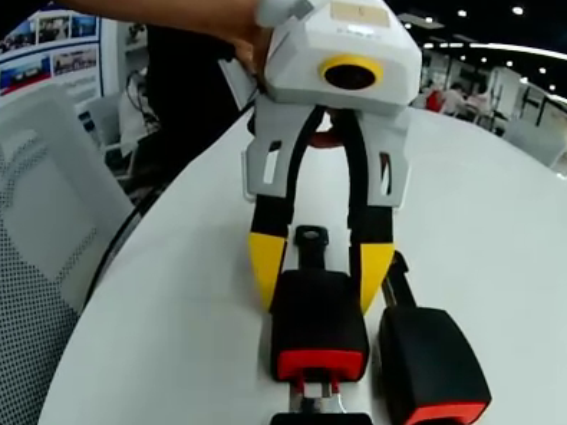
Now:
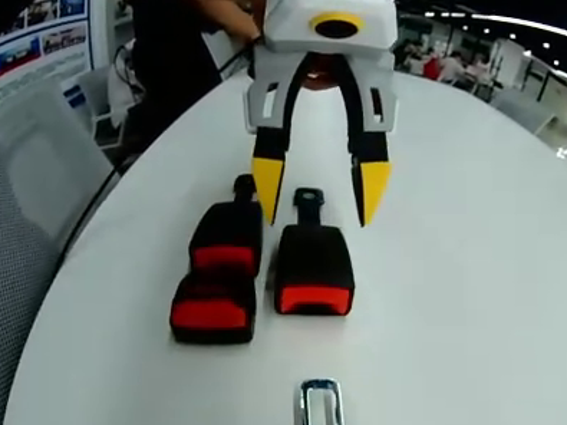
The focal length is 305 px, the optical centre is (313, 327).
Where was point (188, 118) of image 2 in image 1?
[214, 150]
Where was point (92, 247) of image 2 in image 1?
[112, 311]
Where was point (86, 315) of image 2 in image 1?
[115, 415]
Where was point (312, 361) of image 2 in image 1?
out of view
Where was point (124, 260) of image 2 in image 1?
[160, 336]
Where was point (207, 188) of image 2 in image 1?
hidden
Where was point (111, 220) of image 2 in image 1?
[135, 274]
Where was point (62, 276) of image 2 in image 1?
[73, 349]
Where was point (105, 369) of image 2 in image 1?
out of view
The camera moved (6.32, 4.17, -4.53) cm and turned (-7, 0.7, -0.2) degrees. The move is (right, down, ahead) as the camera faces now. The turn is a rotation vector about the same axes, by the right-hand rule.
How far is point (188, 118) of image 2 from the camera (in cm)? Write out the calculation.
In image 1: (214, 150)
Lens distortion: too large to triangulate
Estimated depth ≈ 43.0 cm
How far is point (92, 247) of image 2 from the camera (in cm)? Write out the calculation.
In image 1: (112, 311)
Lens distortion: too large to triangulate
Estimated depth ≈ 23.0 cm
